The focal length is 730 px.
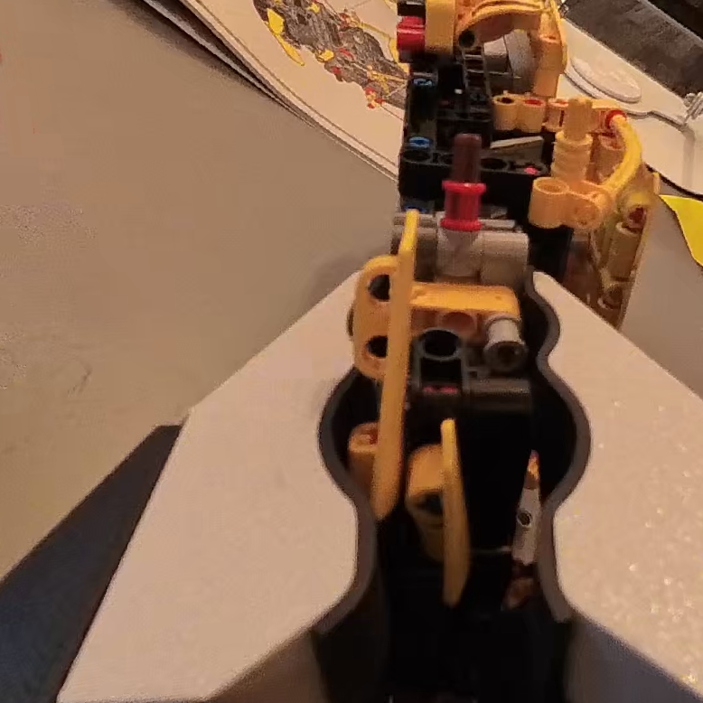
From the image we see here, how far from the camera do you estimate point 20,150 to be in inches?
11.18

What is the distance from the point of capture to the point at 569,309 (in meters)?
0.114

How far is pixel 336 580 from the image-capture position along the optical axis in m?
0.075

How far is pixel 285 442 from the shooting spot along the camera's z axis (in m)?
0.094

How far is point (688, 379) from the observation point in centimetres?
32.8

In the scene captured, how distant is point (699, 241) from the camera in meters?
0.426
